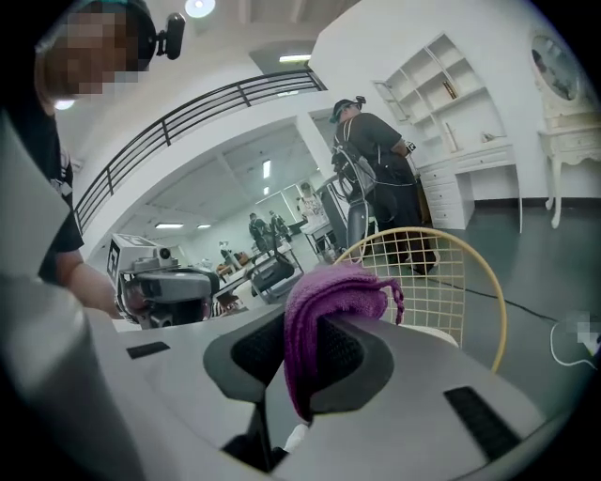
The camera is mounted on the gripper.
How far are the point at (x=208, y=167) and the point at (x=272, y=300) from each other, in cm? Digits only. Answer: 281.4
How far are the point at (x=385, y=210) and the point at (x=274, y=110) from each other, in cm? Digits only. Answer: 234.1
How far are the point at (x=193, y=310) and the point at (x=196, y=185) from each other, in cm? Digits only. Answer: 368.0
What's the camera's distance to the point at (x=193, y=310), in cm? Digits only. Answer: 14.3
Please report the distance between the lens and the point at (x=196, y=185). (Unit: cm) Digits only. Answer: 274.3
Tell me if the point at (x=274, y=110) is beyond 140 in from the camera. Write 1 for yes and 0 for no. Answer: 0
